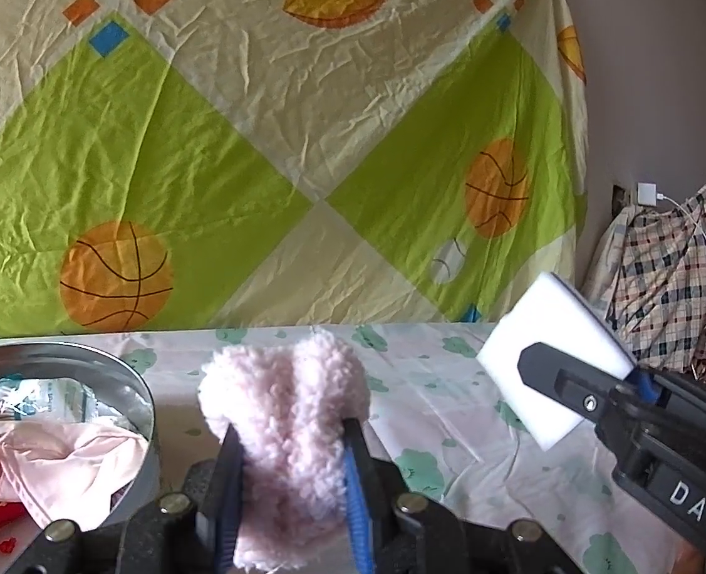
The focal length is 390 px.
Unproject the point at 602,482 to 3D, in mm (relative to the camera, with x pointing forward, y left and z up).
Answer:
(236, -214, -147)

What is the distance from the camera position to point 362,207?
49.9 cm

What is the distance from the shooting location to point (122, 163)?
35.4 cm

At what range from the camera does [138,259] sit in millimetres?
394

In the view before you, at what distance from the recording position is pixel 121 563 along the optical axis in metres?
0.045

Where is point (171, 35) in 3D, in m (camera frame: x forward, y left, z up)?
(0.334, 0.189, 0.298)

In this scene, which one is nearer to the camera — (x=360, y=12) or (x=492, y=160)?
(x=360, y=12)

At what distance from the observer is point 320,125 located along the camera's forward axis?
43.4 cm

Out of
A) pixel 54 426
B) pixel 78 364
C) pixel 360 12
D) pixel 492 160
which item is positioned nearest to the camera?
pixel 54 426

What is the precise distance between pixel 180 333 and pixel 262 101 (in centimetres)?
30.2

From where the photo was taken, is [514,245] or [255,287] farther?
[514,245]

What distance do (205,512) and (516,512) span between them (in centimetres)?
22.7

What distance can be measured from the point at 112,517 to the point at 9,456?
0.087 m

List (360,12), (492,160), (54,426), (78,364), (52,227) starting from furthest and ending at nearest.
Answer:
(492,160), (360,12), (52,227), (78,364), (54,426)

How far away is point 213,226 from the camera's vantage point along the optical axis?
42.1 cm

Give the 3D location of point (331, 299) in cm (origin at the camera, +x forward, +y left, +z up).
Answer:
(53.0, 2.9, -1.8)

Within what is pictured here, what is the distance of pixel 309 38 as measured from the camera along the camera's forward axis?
15.61 inches

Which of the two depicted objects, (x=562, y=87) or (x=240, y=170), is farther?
(x=562, y=87)

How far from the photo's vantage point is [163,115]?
35.8 cm

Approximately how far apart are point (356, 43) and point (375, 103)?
3.37 inches

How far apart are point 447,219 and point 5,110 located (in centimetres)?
61.0

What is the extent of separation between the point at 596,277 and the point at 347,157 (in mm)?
561

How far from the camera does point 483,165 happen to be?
54.8 cm
